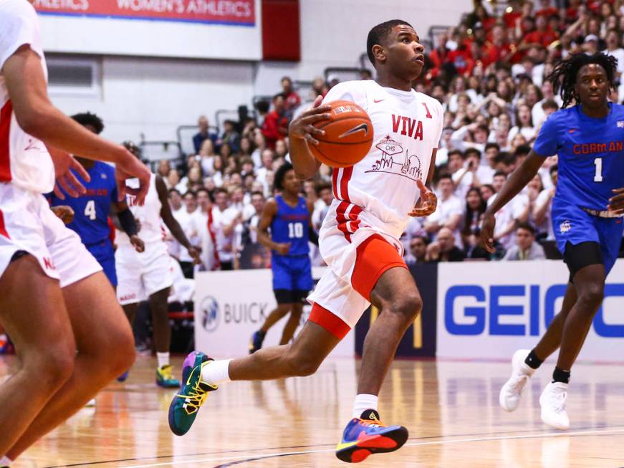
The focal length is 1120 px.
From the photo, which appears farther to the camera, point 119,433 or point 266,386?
point 266,386

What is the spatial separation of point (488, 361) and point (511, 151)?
297 centimetres

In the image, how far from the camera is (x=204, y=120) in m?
23.2

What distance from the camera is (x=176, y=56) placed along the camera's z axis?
82.5 ft

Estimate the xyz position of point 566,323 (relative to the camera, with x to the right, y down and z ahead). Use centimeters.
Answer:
(151, 53, 667)

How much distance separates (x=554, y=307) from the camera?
39.2 feet

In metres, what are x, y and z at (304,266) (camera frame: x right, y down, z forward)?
(-0.09, 0.36, 12.50)

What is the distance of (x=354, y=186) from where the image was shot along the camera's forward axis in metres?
5.36

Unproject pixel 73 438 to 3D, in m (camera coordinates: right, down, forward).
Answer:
(-1.36, 1.16, 6.38)

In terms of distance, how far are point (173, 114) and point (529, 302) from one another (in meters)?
14.6

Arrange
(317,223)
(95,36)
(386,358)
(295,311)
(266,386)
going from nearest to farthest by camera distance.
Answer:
(386,358)
(266,386)
(295,311)
(317,223)
(95,36)

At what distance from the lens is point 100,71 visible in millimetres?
24808

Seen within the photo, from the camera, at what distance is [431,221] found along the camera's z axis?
46.5 ft

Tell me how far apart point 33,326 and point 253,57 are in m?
22.5

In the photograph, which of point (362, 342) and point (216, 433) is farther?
point (362, 342)

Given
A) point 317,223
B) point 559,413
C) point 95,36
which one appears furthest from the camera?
point 95,36

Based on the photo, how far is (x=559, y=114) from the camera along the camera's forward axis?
23.0ft

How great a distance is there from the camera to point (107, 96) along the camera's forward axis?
24.8 metres

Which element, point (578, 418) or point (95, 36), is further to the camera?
point (95, 36)

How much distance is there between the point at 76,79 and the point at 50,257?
2167 cm

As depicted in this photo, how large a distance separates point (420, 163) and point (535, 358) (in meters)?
2.13

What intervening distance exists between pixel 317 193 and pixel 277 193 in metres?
3.11

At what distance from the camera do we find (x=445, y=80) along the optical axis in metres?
19.5
